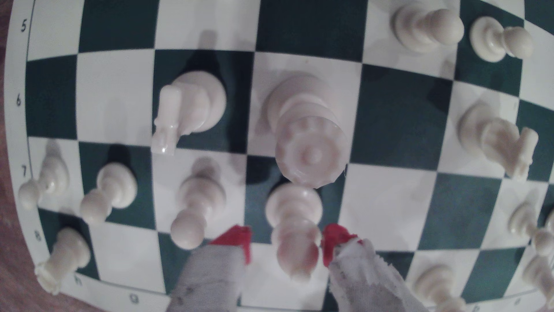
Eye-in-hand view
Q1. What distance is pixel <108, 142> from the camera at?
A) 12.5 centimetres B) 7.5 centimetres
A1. A) 12.5 centimetres

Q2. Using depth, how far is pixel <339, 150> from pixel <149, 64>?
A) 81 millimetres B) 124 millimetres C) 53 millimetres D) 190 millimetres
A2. A) 81 millimetres

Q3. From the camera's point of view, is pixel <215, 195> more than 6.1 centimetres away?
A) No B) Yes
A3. B) Yes

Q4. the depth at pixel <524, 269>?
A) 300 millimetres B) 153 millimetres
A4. B) 153 millimetres

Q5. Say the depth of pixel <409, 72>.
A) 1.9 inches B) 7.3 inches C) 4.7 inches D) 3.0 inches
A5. C) 4.7 inches

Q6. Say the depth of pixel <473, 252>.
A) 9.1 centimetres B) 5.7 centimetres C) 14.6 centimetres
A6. C) 14.6 centimetres

